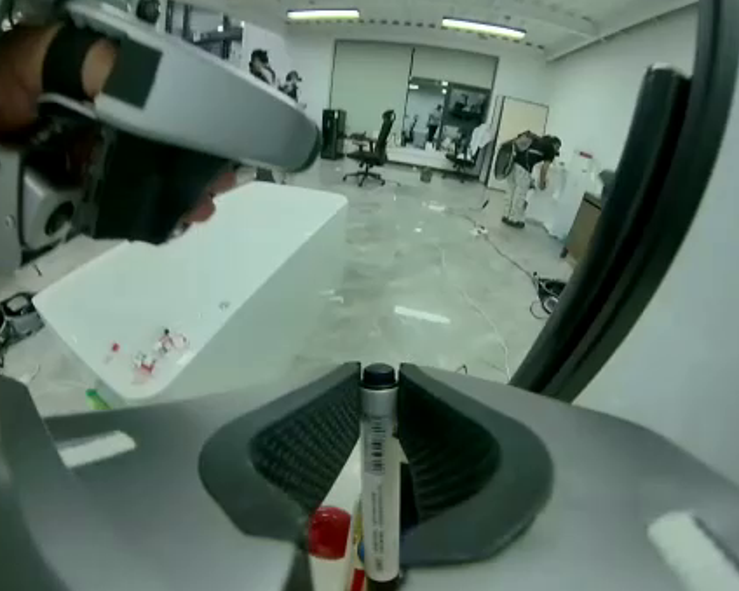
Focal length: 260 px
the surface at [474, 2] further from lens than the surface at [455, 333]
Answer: yes
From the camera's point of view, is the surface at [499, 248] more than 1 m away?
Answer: yes
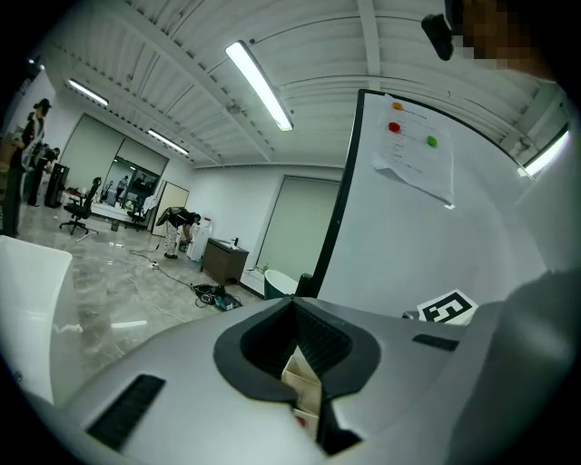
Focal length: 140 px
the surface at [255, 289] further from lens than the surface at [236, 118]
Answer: yes
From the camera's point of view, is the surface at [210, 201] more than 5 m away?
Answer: no
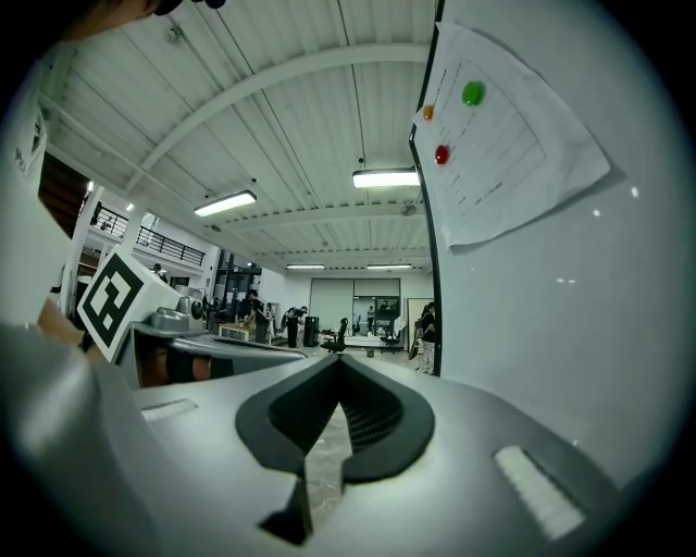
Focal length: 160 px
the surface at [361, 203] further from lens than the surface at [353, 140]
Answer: yes
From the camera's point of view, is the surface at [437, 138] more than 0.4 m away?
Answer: no
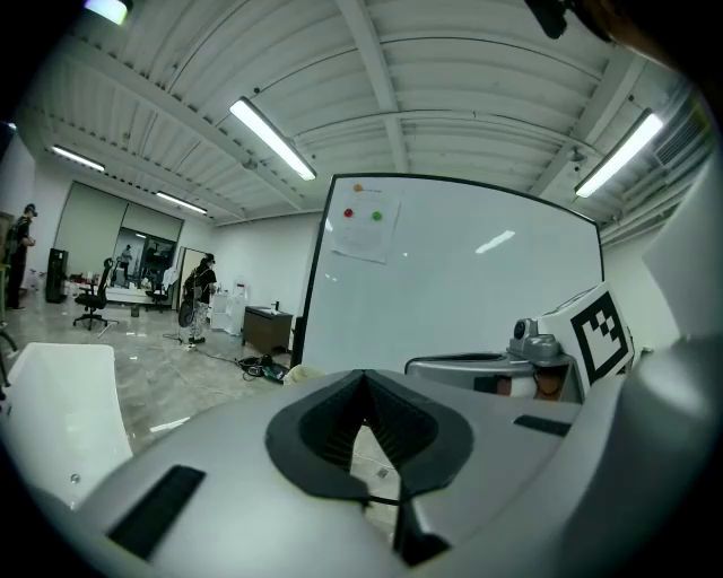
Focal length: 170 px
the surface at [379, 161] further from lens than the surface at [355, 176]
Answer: yes
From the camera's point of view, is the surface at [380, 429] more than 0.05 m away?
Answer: yes
